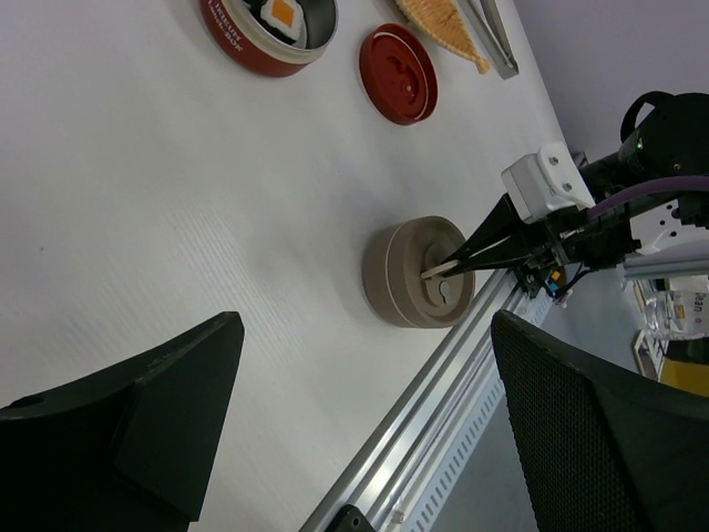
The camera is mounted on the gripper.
Q: How far away does point (215, 372) sit from the point where this was shot?
(A) 21.7 centimeters
(B) 7.2 centimeters
(C) 12.5 centimeters
A: C
Q: From the camera, how far is point (70, 237)?
(A) 8.0 centimeters
(B) 15.1 centimeters
(C) 54.3 centimeters
(D) 28.6 centimeters
A: D
Q: How far away does point (584, 340) sit from the point where this was shot?
(A) 78.5 centimeters
(B) 37.5 centimeters
(C) 54.3 centimeters
A: A
Q: Please give distance of point (315, 313) from point (584, 340).
(A) 122.5 centimeters
(B) 85.3 centimeters
(C) 59.5 centimeters
A: C
